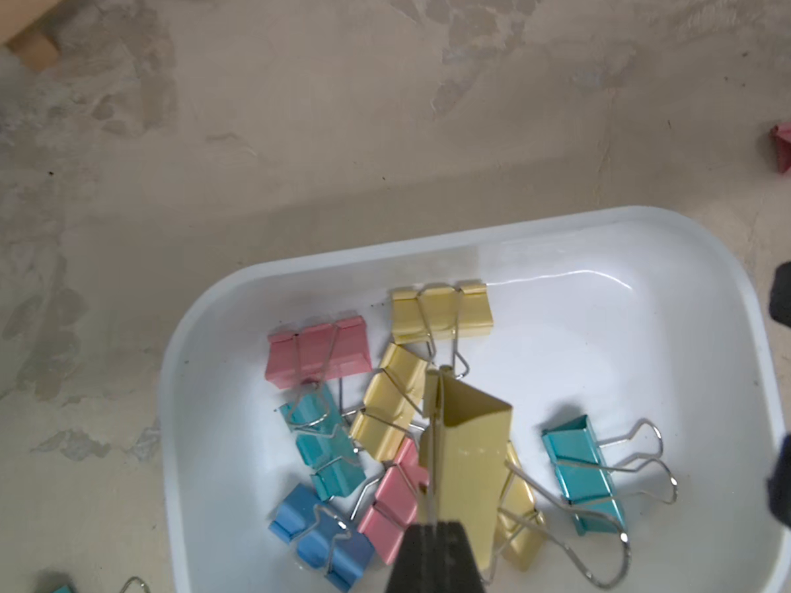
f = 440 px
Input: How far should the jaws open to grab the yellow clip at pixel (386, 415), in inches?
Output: Approximately 1.0 inches.
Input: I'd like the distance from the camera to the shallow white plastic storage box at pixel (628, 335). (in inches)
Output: Approximately 9.2 inches.
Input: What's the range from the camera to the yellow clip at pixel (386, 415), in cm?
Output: Approximately 21.8 centimetres.
